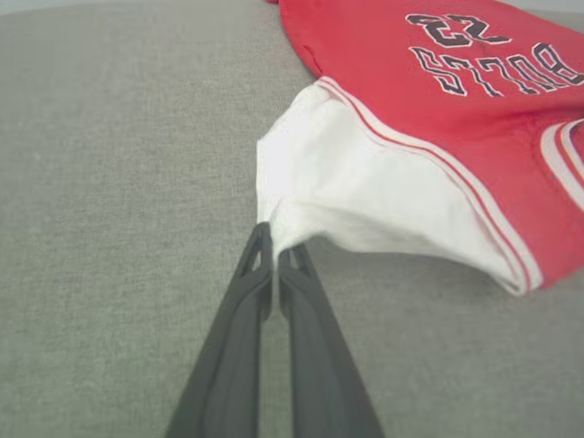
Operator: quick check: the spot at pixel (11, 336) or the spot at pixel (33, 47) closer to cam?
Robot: The spot at pixel (11, 336).
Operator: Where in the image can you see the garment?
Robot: (446, 122)
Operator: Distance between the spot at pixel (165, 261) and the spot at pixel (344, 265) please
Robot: 93 millimetres.
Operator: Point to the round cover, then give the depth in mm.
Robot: No round cover visible.
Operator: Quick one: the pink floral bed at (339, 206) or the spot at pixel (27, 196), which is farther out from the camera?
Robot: Not in the image.
